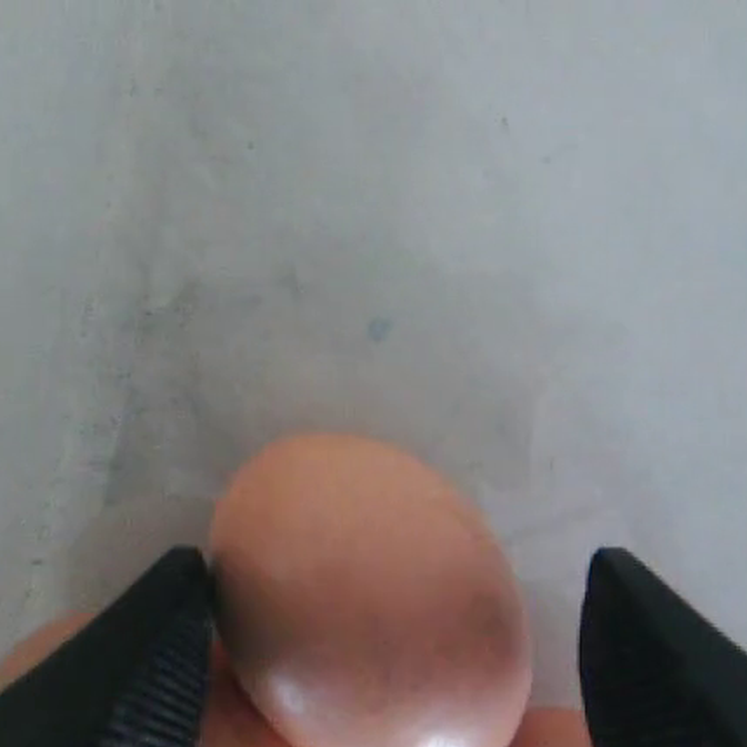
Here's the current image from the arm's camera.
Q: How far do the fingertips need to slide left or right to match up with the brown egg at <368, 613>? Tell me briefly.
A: Should be 0.005 m to the left.
